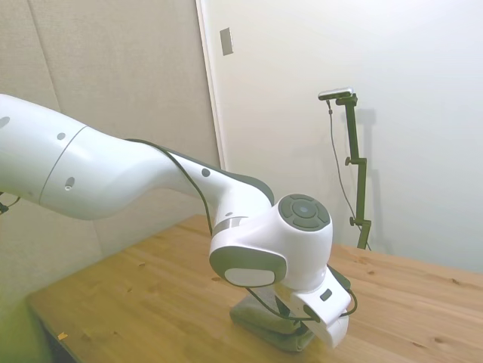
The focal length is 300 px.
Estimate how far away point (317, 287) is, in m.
0.456
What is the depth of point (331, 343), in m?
0.477
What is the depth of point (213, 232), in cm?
44.6
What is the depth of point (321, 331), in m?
0.490
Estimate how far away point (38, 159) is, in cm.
31.0
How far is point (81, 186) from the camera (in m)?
0.321
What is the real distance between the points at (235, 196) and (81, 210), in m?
0.217
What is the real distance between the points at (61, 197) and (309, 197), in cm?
30.3
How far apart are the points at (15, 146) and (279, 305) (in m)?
0.517
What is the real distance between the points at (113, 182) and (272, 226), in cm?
20.2
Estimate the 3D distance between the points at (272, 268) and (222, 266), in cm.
6.8
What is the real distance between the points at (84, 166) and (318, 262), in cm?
31.7
